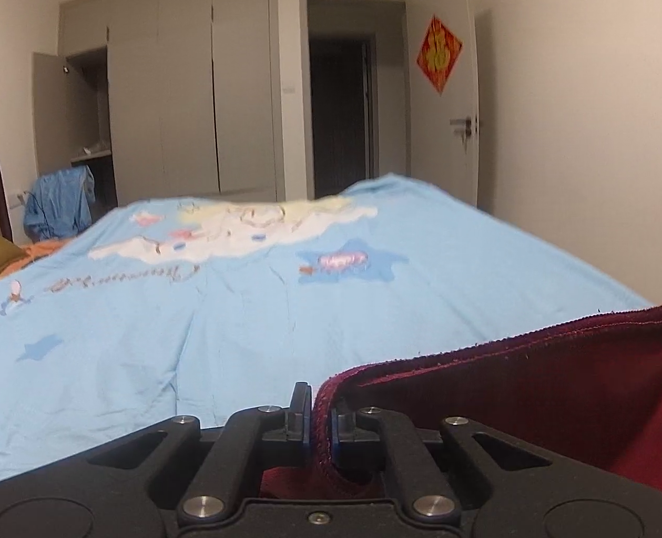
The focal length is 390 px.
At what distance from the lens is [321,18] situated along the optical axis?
3.45 metres

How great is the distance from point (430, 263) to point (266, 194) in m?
2.27

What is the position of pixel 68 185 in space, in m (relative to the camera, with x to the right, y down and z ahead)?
(-1.759, -0.603, 2.195)

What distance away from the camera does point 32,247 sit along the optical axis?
1526 mm

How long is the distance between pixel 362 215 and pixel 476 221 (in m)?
0.40

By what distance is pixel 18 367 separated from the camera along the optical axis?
19.46 inches

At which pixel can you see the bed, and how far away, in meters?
(157, 346), 0.570 meters

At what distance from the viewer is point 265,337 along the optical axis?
61.1 cm

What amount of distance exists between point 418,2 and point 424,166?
1334 millimetres

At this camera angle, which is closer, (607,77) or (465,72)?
(607,77)

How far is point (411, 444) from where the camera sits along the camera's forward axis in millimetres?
85

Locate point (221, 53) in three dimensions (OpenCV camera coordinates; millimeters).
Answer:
(-807, -1631, 2567)

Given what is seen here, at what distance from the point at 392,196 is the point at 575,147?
47.20 inches

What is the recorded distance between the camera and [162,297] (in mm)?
776

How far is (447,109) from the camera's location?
244.6cm

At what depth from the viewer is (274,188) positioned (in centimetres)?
295.3

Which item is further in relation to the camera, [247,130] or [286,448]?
[247,130]
